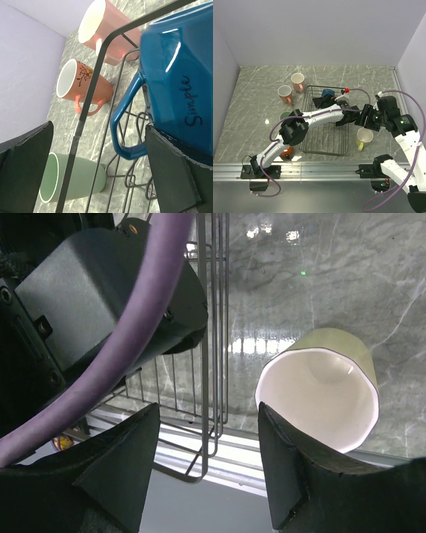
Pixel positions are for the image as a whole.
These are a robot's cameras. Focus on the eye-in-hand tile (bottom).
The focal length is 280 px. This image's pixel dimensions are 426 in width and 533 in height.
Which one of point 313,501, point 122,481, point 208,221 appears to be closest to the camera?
point 313,501

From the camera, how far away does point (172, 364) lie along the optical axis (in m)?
0.391

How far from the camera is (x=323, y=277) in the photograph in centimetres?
26.5

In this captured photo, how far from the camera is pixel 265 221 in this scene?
10.80 inches

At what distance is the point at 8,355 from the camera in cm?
12.1

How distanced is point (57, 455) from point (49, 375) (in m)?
0.048

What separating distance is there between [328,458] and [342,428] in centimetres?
15.3

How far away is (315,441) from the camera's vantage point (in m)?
0.092

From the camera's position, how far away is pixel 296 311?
28.7 cm

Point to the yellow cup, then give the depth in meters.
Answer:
[325, 391], 0.290 meters

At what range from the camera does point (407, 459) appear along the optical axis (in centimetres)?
28.1

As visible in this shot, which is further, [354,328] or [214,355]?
[214,355]

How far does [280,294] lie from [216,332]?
8.9cm

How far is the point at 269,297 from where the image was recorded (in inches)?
11.66

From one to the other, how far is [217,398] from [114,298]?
11.12 inches

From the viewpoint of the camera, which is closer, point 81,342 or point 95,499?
point 95,499

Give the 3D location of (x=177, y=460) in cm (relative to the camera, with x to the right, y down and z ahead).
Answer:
(-5.6, 14.1, 44.8)

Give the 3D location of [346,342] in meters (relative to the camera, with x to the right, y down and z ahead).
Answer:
(0.104, -0.023, 0.216)
